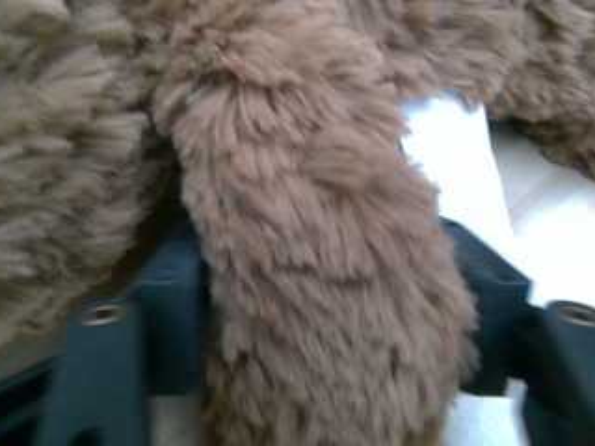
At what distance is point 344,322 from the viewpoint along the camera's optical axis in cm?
7.5

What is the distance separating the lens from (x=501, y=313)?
77 millimetres

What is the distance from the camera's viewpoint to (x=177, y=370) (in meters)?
0.08

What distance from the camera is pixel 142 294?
0.07 meters

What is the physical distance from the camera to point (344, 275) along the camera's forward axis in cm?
7.5

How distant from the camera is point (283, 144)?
0.08 metres

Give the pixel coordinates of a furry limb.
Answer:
(326, 279)

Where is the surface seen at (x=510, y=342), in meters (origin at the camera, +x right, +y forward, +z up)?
(0.041, 0.079, -0.023)

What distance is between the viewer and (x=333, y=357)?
75mm

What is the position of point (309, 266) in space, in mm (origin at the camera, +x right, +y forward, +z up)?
(2, 76, -8)

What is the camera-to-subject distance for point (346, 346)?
0.07 metres
